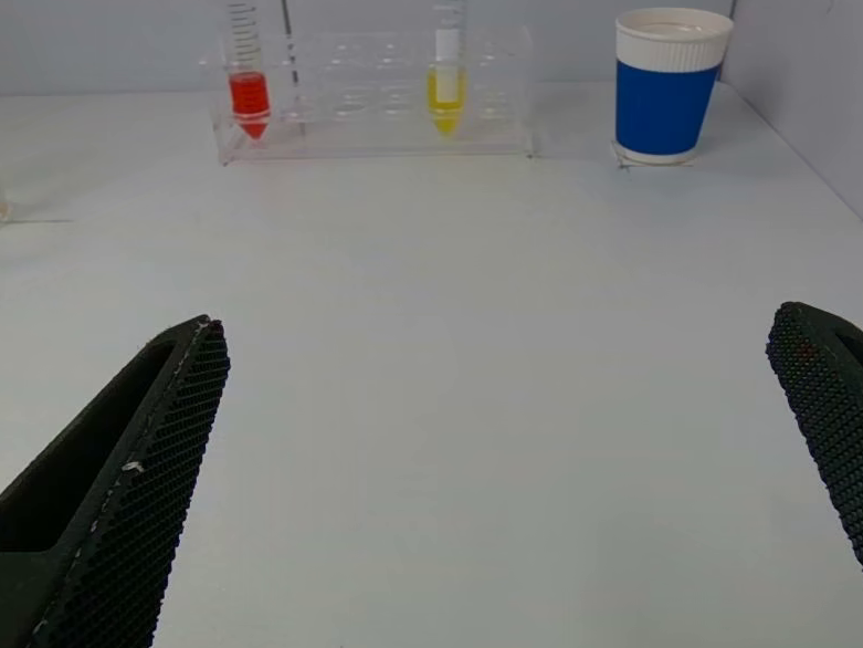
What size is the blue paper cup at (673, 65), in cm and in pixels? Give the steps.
True span ≈ 10.9 cm
Opposite edges: (672, 164), (674, 8)
Apparent span = √((674 - 672)² + (164 - 8)²) = 156 px
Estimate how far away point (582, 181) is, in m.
0.500
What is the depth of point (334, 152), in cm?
54.9
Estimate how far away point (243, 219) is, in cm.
46.7
